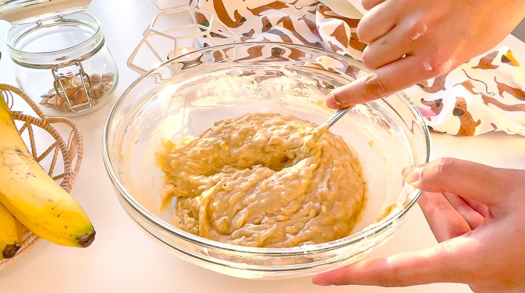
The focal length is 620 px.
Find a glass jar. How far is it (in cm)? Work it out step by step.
Location: (63, 63)
Opposite edges: (18, 24), (108, 100)
Apparent span = sqrt((108 - 18)^2 + (100 - 24)^2) = 118 px
Actual span ≈ 10.5 cm
Depth = focal length * actual span / apparent span = 620 * 10.5 / 118 = 55.2 cm
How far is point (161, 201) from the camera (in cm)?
48.2
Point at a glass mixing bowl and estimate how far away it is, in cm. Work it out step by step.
Location: (261, 92)
Opposite edges: (106, 126), (426, 160)
Apparent span = sqrt((426 - 106)^2 + (160 - 126)^2) = 322 px
Actual span ≈ 26.6 cm
Depth = focal length * actual span / apparent span = 620 * 26.6 / 322 = 51.2 cm
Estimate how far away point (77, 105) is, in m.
0.544
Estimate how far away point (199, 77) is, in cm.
54.0
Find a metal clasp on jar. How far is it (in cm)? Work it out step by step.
Location: (64, 87)
Opposite edges: (61, 63), (85, 111)
Apparent span = sqrt((85 - 61)^2 + (111 - 63)^2) = 54 px
Actual span ≈ 4.7 cm
Depth = focal length * actual span / apparent span = 620 * 4.7 / 54 = 54.0 cm
